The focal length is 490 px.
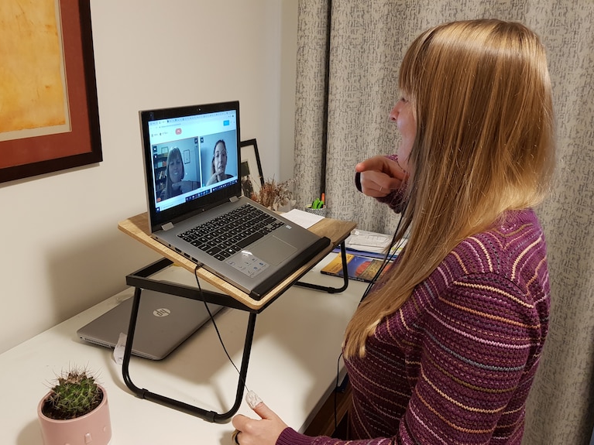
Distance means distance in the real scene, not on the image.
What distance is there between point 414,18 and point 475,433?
133cm

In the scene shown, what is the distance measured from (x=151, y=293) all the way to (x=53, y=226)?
283mm

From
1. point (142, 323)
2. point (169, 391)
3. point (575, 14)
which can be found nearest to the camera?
point (169, 391)

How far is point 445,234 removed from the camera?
76 centimetres

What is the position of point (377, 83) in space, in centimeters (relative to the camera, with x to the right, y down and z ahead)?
(28, -48, 172)

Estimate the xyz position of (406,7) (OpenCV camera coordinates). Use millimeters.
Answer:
(359, -703, 1618)

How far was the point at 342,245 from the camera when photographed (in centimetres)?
130

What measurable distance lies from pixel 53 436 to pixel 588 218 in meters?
1.47

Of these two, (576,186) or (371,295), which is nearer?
(371,295)

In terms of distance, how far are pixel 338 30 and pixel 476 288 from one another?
128 cm

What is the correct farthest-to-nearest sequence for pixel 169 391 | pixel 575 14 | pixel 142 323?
pixel 575 14, pixel 142 323, pixel 169 391

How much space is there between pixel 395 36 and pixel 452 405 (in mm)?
1345

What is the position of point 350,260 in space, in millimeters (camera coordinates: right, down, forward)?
(168, 119, 1557)

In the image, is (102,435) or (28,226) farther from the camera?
(28,226)

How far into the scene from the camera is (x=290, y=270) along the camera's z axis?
950 millimetres

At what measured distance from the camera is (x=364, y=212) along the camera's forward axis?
6.08 feet

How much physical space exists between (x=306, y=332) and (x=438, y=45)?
0.69 metres

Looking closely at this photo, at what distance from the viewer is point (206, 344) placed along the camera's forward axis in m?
1.10

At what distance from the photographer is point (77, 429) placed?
0.75 meters

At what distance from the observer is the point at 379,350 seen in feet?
2.64

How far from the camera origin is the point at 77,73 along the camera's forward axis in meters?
1.11

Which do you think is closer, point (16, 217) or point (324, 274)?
point (16, 217)

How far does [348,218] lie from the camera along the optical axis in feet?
6.11
